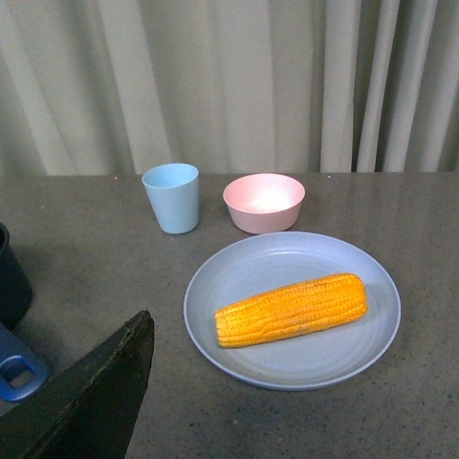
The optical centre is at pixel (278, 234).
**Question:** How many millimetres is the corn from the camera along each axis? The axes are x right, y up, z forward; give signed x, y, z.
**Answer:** (11, -71, 362)

